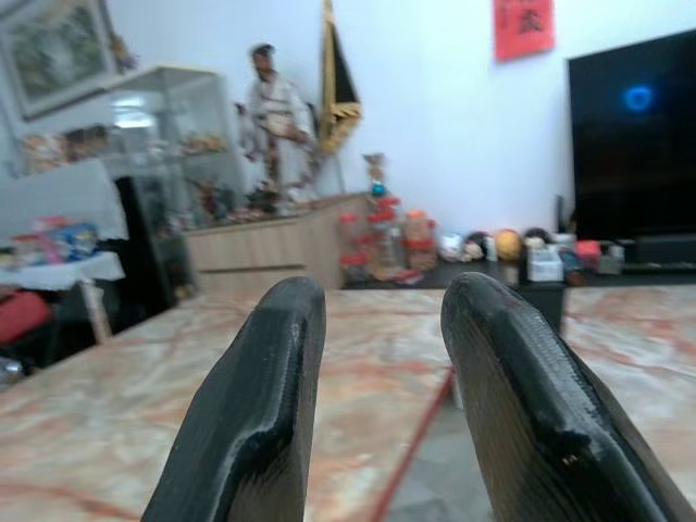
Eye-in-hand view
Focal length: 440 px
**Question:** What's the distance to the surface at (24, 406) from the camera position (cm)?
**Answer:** I'd say 77.8 centimeters.

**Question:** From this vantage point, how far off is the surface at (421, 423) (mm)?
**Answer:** I'd estimate 532 millimeters.

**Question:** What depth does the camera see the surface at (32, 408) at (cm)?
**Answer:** It's roughly 76.3 centimeters from the lens.

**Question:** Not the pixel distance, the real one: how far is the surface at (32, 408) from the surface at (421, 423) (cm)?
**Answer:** About 68.2 centimeters.

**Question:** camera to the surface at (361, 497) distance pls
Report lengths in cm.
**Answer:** Depth: 42.4 centimeters.

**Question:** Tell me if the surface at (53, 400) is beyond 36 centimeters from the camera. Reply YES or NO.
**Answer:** YES

